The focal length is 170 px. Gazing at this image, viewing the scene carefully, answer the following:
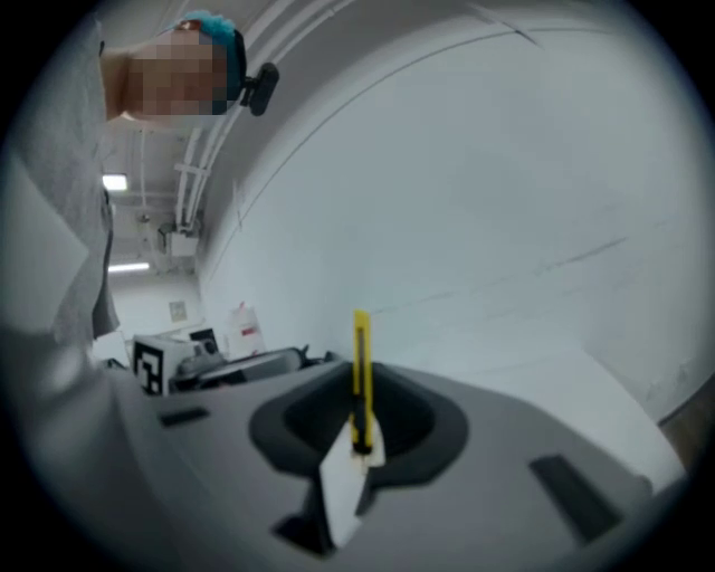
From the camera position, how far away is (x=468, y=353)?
502mm

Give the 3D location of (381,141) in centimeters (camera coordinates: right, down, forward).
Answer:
(9.4, -60.0, 59.3)

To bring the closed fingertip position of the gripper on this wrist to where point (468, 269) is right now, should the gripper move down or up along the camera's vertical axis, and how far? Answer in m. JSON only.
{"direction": "up", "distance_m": 0.090}

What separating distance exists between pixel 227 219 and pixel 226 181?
61.2cm

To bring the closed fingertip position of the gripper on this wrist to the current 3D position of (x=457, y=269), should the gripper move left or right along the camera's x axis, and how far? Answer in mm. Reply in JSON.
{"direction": "right", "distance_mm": 331}

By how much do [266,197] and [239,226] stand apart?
0.582 m

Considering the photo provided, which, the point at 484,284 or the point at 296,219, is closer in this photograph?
the point at 484,284

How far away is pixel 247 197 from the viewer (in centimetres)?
136.8

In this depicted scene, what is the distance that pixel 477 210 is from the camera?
451 millimetres

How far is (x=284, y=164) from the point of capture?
3.137 feet

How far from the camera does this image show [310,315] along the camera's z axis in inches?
36.95

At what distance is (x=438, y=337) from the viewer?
0.560m

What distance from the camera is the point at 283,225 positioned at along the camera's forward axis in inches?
39.27

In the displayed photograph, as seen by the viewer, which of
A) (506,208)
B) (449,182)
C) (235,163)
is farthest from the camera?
(235,163)

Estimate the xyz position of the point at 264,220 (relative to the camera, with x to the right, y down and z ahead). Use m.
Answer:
(-0.726, -0.460, 1.136)

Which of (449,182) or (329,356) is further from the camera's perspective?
(329,356)

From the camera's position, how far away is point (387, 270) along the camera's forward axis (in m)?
0.650

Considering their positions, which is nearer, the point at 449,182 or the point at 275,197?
the point at 449,182

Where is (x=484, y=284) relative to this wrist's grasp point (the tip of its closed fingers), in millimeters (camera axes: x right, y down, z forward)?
(406, -42, 357)

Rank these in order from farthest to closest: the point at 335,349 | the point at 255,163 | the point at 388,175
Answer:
the point at 255,163
the point at 335,349
the point at 388,175

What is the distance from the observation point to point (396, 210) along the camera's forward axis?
0.603 m

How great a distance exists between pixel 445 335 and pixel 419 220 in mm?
423

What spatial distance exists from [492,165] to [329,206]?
0.699m

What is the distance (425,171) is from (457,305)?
1.611ft

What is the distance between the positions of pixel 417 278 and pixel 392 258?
121 millimetres

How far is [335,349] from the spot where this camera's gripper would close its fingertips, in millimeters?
822

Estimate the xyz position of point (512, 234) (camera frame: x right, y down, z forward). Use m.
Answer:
(0.471, -0.145, 0.400)
